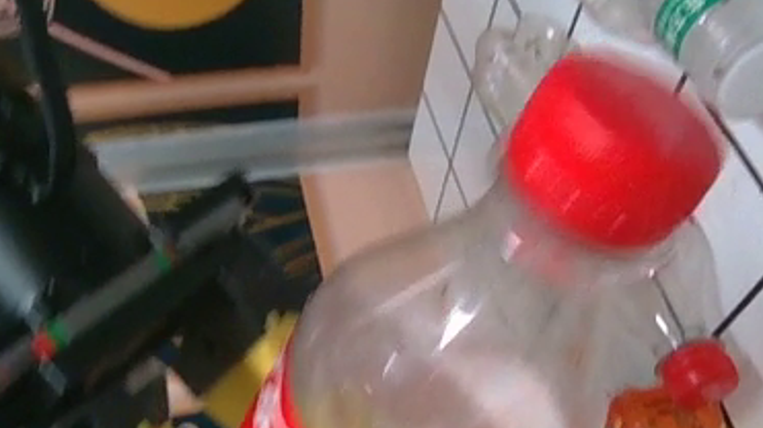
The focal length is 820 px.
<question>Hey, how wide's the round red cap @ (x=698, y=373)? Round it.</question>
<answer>~0.03 m</answer>
